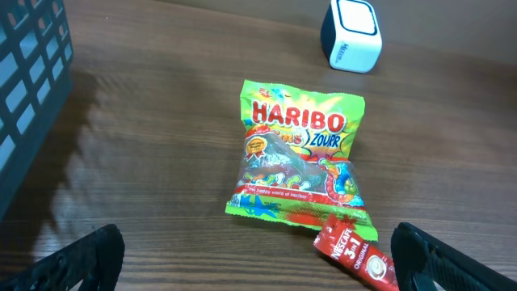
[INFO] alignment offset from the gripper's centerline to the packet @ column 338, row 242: right: 67 millimetres, down: 99 millimetres
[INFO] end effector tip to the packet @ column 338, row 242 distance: 150 millimetres
